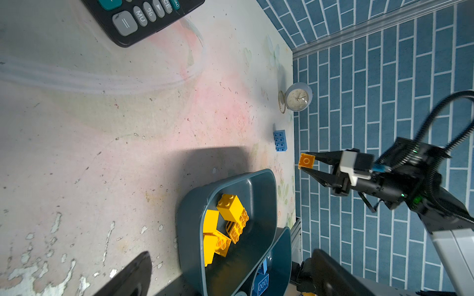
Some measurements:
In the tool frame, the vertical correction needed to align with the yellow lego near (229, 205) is 0.12 m down.
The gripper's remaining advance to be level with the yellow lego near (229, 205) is 0.18 m.
